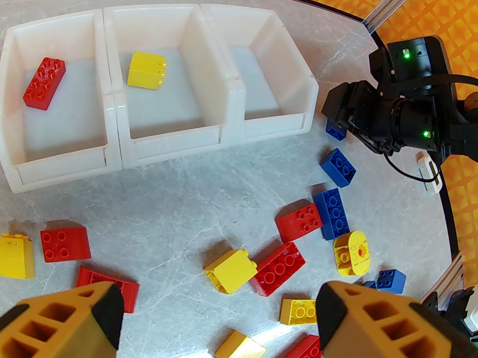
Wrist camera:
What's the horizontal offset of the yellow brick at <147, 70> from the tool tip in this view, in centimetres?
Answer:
6 cm to the left
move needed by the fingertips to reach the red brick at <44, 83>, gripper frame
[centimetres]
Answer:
18 cm to the left, then 4 cm up, then 22 cm forward
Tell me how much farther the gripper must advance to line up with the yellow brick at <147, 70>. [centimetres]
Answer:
26 cm
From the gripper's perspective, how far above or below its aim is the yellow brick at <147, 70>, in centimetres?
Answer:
3 cm up
